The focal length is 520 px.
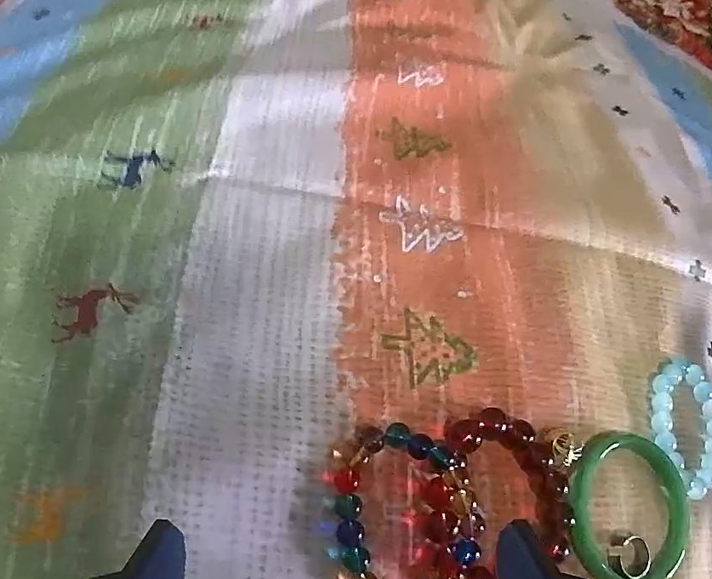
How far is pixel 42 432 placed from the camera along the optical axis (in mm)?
161

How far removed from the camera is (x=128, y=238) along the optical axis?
214mm

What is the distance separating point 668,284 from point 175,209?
0.278 meters

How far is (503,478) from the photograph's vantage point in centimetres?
19.3

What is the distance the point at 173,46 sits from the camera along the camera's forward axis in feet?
0.989

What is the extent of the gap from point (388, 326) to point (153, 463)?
110mm

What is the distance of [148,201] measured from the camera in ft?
0.747

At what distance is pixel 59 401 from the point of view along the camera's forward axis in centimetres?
16.9

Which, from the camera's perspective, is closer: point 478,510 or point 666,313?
point 478,510

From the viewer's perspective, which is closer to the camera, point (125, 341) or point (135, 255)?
point (125, 341)

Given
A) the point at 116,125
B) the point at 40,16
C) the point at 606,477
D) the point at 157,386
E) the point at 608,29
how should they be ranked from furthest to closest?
the point at 608,29, the point at 40,16, the point at 116,125, the point at 606,477, the point at 157,386

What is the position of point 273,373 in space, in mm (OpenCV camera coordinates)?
(-31, 32, 196)

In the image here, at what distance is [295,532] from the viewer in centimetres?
16.4

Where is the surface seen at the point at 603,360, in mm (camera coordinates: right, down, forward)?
(124, 31, 240)

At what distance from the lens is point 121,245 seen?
21.2 cm

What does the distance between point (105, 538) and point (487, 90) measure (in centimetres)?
34.8

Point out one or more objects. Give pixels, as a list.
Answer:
- dark red bead bracelet [509,501]
- multicoloured bead bracelet [386,518]
- pale blue bead bracelet [688,428]
- small silver ring [629,552]

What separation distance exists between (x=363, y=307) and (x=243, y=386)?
0.063m
